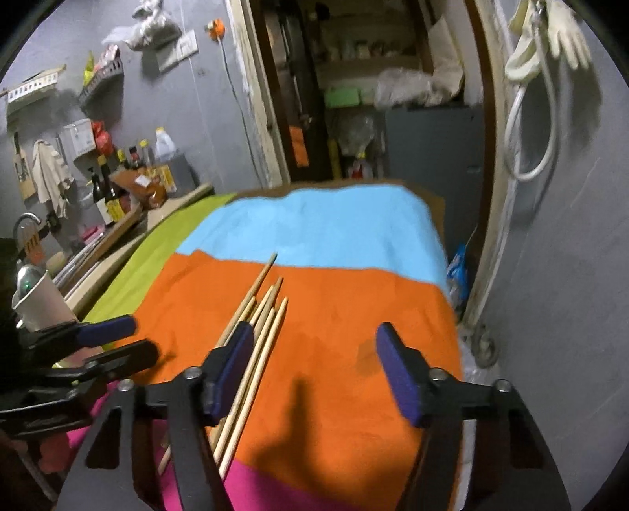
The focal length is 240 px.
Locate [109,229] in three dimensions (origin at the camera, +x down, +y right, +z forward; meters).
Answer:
(-0.125, -0.773, 0.673)

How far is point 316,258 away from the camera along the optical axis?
0.260 m

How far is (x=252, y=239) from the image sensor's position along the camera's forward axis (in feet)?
1.035

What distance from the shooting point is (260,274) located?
0.841 ft

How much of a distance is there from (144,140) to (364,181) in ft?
2.768

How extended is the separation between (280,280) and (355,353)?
11.3cm

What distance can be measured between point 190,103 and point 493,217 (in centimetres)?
104.2

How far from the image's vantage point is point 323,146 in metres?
1.382

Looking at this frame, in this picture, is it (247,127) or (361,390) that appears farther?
(247,127)

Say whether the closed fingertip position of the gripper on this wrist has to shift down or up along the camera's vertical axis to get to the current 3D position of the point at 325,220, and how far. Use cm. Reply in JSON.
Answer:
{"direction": "up", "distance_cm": 9.1}

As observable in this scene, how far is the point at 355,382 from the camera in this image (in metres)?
0.150

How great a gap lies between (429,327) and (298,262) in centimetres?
15.1

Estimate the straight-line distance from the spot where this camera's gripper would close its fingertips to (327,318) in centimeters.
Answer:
7.1

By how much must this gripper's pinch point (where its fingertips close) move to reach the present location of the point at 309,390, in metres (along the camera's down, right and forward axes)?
(0.052, -0.003, 0.021)

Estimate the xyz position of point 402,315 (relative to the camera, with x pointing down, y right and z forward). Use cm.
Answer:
(4.2, 7.3, 18.1)

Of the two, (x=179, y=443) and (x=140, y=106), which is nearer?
(x=179, y=443)

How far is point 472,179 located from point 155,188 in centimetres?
126.1

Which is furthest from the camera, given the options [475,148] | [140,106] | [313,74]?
[313,74]

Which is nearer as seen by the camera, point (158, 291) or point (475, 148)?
point (158, 291)

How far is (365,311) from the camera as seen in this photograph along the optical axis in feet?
0.634

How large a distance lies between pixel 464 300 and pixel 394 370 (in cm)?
107.1

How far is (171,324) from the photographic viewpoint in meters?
0.224

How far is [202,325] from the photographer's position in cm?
21.8

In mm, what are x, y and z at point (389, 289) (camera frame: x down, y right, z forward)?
(23, 68, 204)

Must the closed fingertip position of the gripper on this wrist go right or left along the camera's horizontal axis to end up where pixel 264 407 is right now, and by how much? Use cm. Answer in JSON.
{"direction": "left", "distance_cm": 3.4}

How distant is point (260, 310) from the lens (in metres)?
0.218

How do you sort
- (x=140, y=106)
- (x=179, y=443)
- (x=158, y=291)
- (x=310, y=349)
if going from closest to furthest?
(x=179, y=443) → (x=310, y=349) → (x=158, y=291) → (x=140, y=106)
